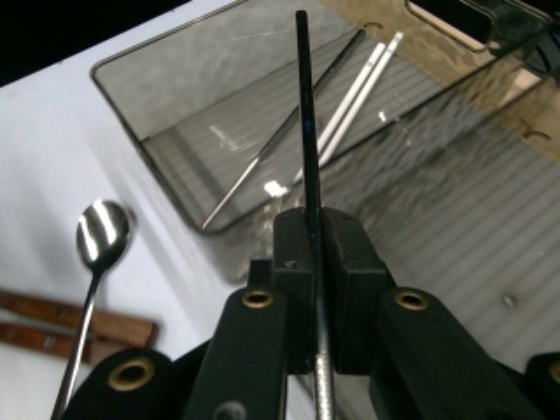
Let me know the depth of pixel (539, 212).
[A] 0.255 m
[B] 0.361 m
A
distance camera pixel (203, 139)
[A] 0.143 m
[B] 0.305 m
B
Quick check: how far is pixel (105, 289) from pixel (487, 95)?
[A] 0.287 m
[B] 0.573 m
[C] 0.144 m
A
is pixel (105, 289) closer than 0.33 m to the camera
[A] Yes
[B] No
A
Distance of pixel (18, 147) from the lens?
[A] 0.203 m
[B] 0.314 m
B
what is distance between pixel (18, 147) and pixel (539, 212)
[A] 0.816 m
[B] 0.401 m
B
Pixel (487, 95) or pixel (2, 343), farther from camera?
[A] pixel (2, 343)
[B] pixel (487, 95)
B
How much distance lies between pixel (301, 293) and pixel (2, 343), point to point?
[A] 0.235 m
[B] 0.340 m
A
